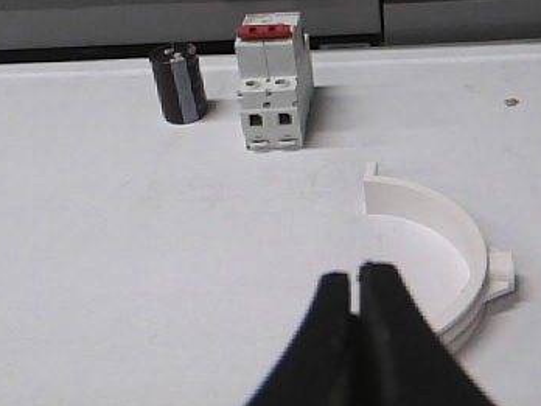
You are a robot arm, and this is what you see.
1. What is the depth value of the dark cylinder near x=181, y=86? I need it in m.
0.49
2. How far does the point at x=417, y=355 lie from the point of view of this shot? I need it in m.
0.09
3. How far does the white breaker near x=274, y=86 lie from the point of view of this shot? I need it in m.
0.45
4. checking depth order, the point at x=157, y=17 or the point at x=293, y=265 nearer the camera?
point at x=293, y=265
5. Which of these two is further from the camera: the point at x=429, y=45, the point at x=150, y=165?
point at x=429, y=45
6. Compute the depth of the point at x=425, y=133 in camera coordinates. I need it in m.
0.46
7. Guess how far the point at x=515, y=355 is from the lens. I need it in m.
0.32
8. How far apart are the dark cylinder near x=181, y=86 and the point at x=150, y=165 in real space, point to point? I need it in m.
0.06
